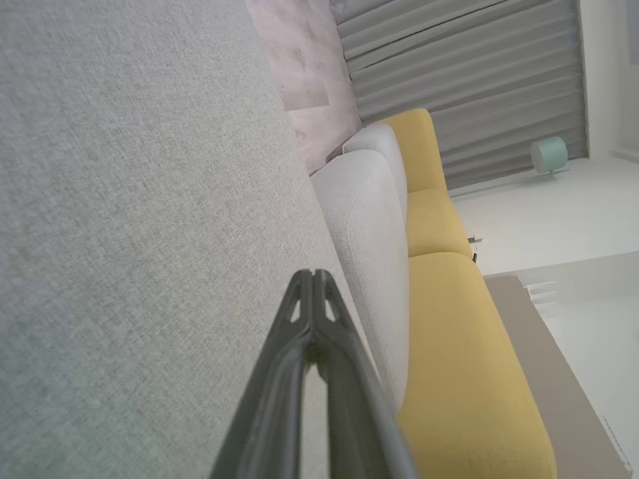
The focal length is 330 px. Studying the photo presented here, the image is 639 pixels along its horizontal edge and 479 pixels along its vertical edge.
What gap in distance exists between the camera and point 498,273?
6.159 ft

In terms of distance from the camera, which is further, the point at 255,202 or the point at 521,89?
the point at 521,89

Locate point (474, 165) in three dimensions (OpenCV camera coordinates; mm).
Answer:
(1610, -762, 3440)

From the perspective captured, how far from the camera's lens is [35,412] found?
3.50 inches

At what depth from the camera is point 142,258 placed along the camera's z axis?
13.3cm

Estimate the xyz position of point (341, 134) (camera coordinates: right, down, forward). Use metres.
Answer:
(0.158, -0.748, 2.366)

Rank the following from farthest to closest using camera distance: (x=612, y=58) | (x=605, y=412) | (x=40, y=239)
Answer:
(x=612, y=58) → (x=605, y=412) → (x=40, y=239)

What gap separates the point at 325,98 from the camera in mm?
2113

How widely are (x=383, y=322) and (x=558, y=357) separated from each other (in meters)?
0.985

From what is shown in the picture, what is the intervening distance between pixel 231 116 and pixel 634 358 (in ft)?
6.570

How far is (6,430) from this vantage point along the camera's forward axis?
82 mm

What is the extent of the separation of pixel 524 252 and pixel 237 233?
7.278 ft

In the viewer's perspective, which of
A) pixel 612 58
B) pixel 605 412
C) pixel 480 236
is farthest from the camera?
pixel 612 58

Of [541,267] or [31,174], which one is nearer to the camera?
[31,174]

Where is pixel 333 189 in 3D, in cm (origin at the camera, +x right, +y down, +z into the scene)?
(3.7, -13.0, 86.9)

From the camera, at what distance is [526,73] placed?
304.1cm

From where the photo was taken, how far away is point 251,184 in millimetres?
229

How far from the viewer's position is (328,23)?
278.9 cm

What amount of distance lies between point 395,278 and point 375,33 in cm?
303.1

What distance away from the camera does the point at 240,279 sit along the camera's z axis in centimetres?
19.0

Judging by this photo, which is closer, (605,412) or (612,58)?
(605,412)

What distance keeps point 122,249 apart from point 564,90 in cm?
397.8

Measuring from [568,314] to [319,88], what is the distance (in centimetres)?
194.0
